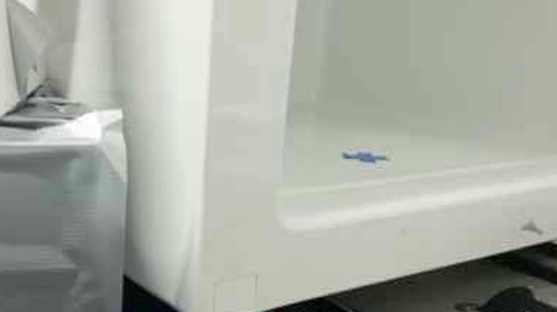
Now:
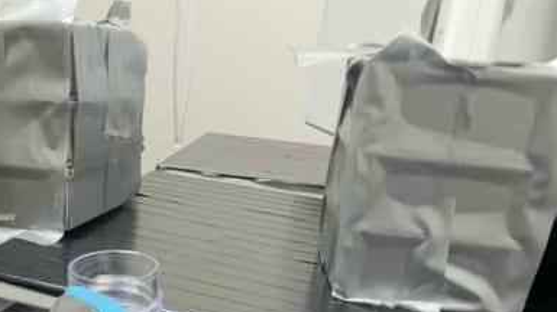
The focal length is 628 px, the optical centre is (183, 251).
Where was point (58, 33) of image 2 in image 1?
out of view
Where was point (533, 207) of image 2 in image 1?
[92, 311]
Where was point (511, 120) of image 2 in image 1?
[29, 209]
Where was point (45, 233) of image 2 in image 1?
out of view
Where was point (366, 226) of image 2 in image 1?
out of view
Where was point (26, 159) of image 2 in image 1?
out of view
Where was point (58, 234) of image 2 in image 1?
out of view
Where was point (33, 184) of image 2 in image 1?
out of view
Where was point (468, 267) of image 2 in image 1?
out of view
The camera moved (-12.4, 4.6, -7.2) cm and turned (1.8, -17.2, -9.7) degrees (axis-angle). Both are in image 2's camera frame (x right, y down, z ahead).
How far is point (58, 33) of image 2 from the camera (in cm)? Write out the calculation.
Match in image 1: out of view, so can't triangulate
Depth by eye ≈ 32.5 cm
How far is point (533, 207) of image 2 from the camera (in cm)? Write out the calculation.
Match in image 1: (92, 311)
Lens distortion: too large to triangulate
Depth by eye ≈ 27.9 cm
